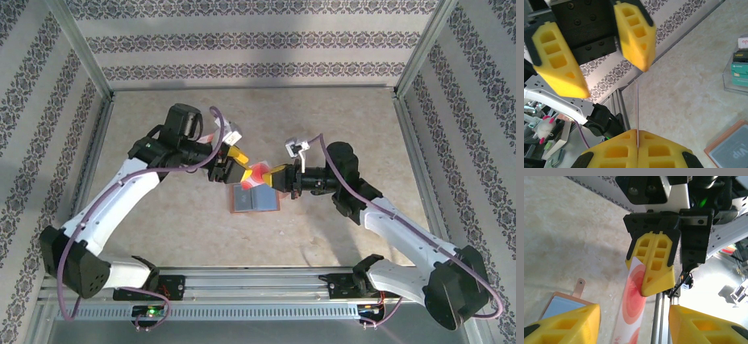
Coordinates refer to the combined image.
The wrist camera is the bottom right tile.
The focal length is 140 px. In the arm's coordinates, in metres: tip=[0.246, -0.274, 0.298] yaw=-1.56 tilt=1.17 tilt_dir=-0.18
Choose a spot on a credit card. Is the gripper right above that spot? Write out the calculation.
Credit card: at (634, 298)
Spot straight below the gripper: (624, 319)
Offset right in the image ~ 0.008 m
Offset up in the image ~ 0.019 m
Image right, in the arm's axes = (cos(yaw), sin(yaw)) = (cos(-1.56), sin(-1.56)) = (0.011, -1.000)
Image up, in the arm's axes = (-sin(yaw), cos(yaw)) = (1.000, 0.011)
Move = offset right * image right + offset up * image up = 0.008 * (0.011, -1.000) + 0.019 * (1.000, 0.011) = (0.019, -0.008) m
New position = tip + move = (0.246, -0.274) + (0.019, -0.008) = (0.265, -0.282) m
Distance to move = sqrt(0.019**2 + (-0.008)**2) = 0.021 m
Lined up (within 0.02 m)? 0.021 >= 0.02, so no
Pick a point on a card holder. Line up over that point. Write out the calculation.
Card holder: at (560, 300)
Spot straight below the gripper: (624, 319)
Offset right in the image ~ -0.072 m
Offset up in the image ~ 0.097 m
Image right, in the arm's axes = (cos(yaw), sin(yaw)) = (cos(-1.56), sin(-1.56)) = (0.011, -1.000)
Image up, in the arm's axes = (-sin(yaw), cos(yaw)) = (1.000, 0.011)
Move = offset right * image right + offset up * image up = -0.072 * (0.011, -1.000) + 0.097 * (1.000, 0.011) = (0.096, 0.073) m
New position = tip + move = (0.246, -0.274) + (0.096, 0.073) = (0.342, -0.201) m
Distance to move = sqrt(0.096**2 + 0.073**2) = 0.121 m
Lined up before moving (within 0.02 m)? 0.121 >= 0.02, so no
